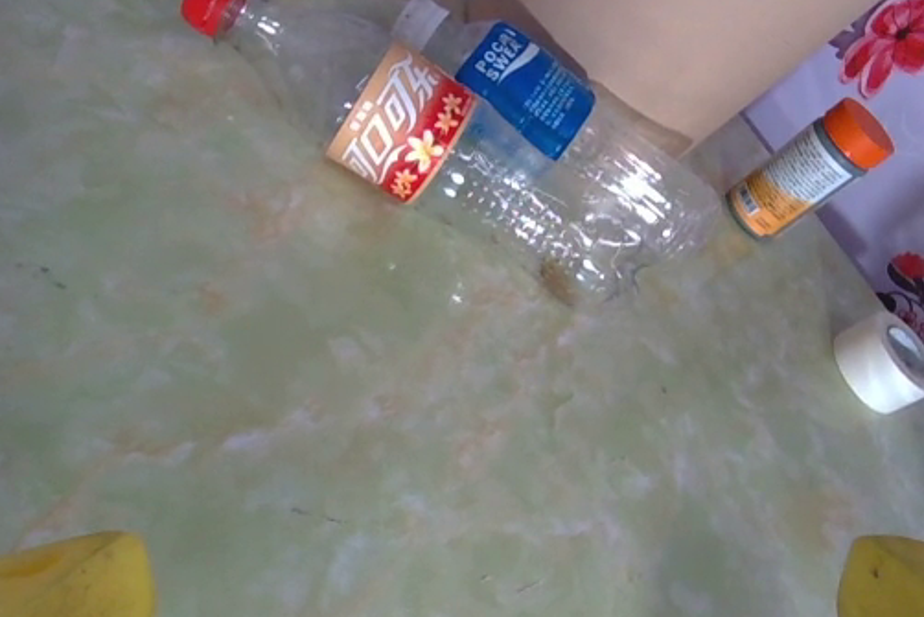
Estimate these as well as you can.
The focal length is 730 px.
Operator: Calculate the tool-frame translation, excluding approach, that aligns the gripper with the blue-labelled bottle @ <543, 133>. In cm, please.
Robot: Move the gripper 2 cm to the right and 4 cm down.
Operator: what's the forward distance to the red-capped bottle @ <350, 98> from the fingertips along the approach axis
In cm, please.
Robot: Estimated 25 cm.
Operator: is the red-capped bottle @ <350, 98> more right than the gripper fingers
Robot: no
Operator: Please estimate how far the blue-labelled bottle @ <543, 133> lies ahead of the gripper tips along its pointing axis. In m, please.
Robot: Something like 0.31 m.
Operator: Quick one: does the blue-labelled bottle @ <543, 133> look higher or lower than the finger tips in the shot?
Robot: The blue-labelled bottle @ <543, 133> is higher in the shot.
